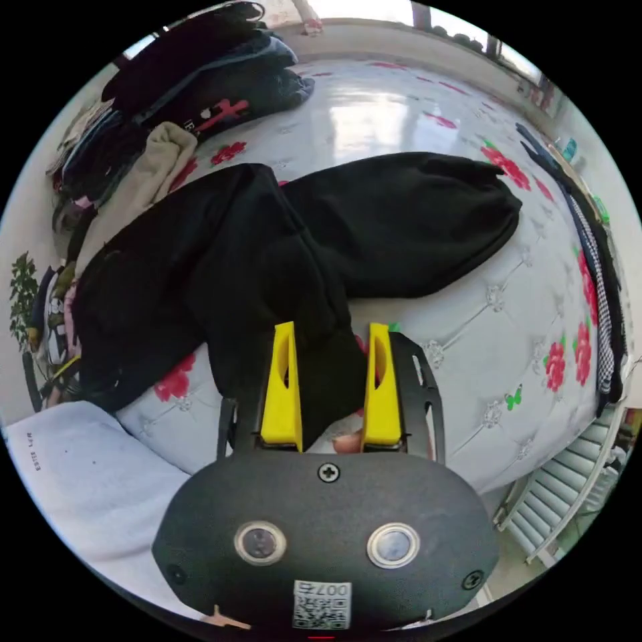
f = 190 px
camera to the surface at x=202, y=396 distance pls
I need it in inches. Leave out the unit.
7

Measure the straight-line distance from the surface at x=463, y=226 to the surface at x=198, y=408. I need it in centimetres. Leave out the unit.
39

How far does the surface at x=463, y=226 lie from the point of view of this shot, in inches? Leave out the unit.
7

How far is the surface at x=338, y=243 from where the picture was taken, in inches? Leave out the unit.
7

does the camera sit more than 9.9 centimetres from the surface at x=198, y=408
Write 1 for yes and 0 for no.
1

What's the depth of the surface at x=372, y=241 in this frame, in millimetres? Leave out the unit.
173

